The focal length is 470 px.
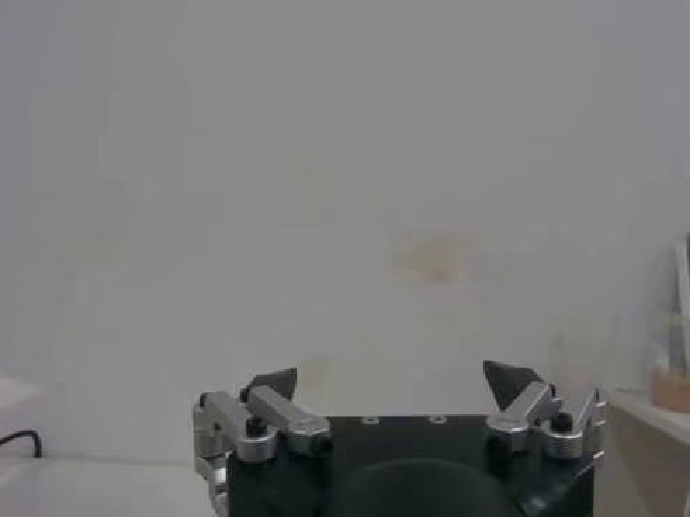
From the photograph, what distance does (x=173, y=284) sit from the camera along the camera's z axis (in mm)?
652

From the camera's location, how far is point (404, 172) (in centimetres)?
63.5

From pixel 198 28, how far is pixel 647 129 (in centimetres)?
63.0

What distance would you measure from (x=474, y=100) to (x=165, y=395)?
58.8 cm

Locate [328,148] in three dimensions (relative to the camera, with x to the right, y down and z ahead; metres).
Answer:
(-0.022, -0.149, 0.637)

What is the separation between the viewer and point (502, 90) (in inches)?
24.69

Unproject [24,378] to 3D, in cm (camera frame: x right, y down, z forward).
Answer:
(-43.5, 16.4, 65.5)

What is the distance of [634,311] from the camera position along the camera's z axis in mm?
639

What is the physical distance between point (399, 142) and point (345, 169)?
83 millimetres

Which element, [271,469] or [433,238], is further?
[433,238]

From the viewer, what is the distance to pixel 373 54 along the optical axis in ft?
2.061

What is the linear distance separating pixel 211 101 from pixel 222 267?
0.223 metres

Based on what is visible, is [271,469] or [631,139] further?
[631,139]

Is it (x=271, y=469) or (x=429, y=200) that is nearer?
(x=271, y=469)

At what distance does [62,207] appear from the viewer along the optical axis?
2.145ft

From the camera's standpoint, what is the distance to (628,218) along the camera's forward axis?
2.078ft

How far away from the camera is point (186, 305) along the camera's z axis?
25.70 inches

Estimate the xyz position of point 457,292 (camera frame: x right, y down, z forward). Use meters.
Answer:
(0.157, 0.048, 0.642)

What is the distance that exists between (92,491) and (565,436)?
610 mm

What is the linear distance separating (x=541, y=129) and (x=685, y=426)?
406 mm

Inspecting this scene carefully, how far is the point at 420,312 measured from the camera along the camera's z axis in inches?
25.36
